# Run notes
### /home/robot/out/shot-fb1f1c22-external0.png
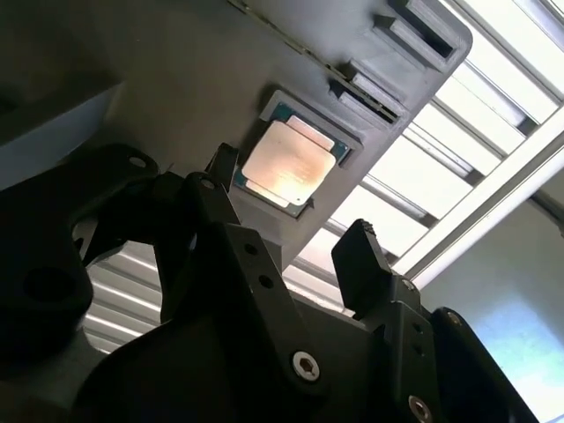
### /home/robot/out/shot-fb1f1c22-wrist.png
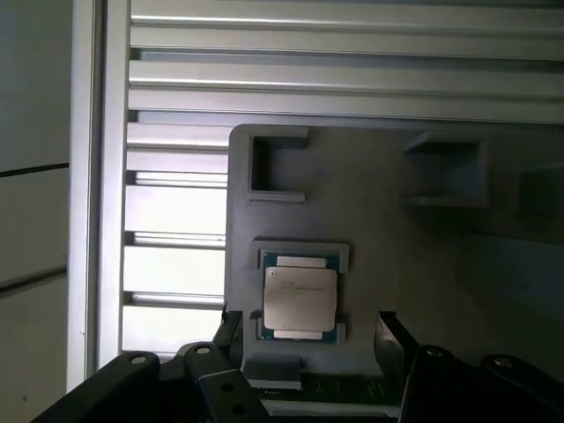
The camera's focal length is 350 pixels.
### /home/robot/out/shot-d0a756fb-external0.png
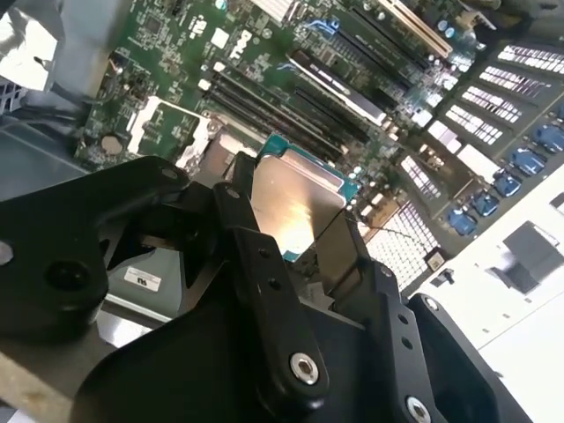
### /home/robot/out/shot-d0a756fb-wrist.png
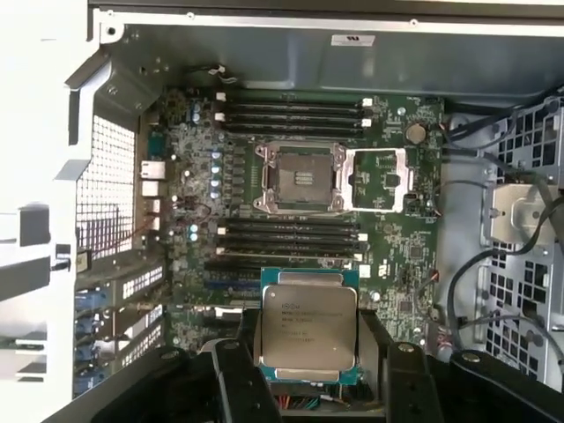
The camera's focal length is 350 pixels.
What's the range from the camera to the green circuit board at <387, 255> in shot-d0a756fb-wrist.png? 0.370 m
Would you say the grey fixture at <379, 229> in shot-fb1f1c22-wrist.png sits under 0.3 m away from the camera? yes
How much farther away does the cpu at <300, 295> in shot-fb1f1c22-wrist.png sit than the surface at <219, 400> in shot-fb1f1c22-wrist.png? 0.125 m
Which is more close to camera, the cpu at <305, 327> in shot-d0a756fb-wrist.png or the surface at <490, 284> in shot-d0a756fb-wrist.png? the cpu at <305, 327> in shot-d0a756fb-wrist.png
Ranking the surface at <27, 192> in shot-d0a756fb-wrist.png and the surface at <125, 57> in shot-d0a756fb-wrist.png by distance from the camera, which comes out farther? the surface at <27, 192> in shot-d0a756fb-wrist.png
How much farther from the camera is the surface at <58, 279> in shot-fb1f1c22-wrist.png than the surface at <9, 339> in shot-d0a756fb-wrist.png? 0.692 m
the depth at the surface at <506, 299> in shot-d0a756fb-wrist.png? 0.347 m
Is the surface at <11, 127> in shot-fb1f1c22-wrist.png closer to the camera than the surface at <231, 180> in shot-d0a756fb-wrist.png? no
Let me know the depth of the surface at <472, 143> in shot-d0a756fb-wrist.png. 0.381 m
